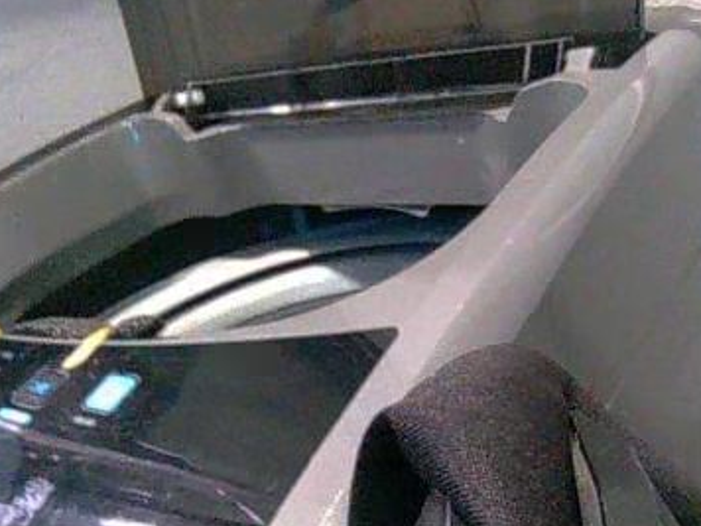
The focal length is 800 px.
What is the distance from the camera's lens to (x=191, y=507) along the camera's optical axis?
0.225m

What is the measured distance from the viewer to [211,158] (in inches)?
25.63

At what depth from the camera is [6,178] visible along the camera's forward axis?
61.4 cm

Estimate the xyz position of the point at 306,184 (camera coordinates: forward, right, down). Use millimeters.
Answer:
(622, -33, -59)

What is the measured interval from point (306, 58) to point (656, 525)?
56.9cm

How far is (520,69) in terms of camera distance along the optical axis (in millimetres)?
472

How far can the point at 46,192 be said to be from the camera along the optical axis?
0.618 m

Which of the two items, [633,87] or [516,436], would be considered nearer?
[516,436]

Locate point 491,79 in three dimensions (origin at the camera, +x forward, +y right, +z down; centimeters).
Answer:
(49.0, 8.6, -11.1)

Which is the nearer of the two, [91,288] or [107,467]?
[107,467]

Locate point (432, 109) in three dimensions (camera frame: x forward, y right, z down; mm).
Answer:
(522, 53, -99)

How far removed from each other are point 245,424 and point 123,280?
44.0cm

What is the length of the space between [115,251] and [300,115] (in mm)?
183

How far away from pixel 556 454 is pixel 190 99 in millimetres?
615

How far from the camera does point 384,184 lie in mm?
574

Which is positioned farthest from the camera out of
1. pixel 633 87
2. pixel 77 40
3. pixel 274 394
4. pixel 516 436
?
pixel 77 40

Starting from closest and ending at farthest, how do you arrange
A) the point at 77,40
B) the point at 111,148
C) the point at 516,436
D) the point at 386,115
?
the point at 516,436, the point at 386,115, the point at 111,148, the point at 77,40

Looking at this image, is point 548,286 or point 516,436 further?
point 548,286

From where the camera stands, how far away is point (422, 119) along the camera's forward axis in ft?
1.732

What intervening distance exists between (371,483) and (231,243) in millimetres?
605

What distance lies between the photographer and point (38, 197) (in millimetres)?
613

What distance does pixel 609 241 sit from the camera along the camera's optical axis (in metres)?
0.320

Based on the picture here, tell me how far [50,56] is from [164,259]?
25.9 cm
